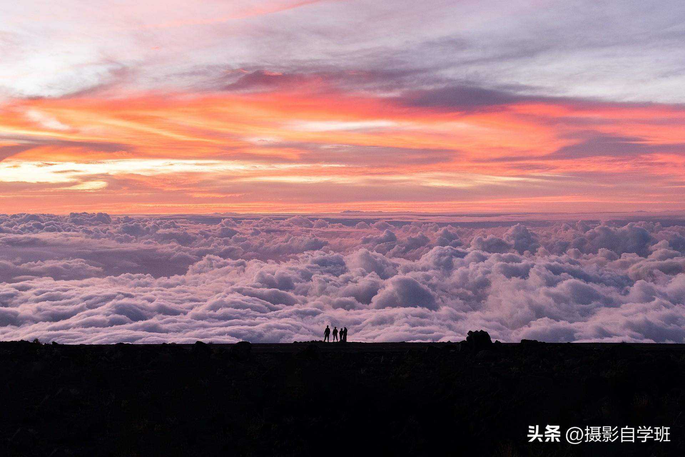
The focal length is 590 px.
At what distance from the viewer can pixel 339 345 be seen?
32031mm

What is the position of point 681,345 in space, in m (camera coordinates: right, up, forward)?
(18.88, -6.52, 32.56)

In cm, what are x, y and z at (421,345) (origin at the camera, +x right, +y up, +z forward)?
(449, -662, 3328)

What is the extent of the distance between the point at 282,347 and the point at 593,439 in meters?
18.2

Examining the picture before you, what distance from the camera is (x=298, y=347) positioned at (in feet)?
101

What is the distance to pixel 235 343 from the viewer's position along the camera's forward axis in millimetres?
26094

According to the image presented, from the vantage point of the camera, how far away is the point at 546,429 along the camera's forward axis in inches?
637

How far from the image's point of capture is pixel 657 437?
51.3 ft

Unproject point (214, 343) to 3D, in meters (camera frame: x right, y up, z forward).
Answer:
(-7.51, -6.75, 34.38)

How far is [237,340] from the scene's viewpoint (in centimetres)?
6341

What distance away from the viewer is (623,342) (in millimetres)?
26047

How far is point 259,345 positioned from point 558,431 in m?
18.7

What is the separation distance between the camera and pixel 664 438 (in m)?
15.5

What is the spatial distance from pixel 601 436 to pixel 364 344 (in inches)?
708

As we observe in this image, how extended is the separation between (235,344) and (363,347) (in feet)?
27.9

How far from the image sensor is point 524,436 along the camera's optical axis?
16.0 m

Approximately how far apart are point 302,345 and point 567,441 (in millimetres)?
18628
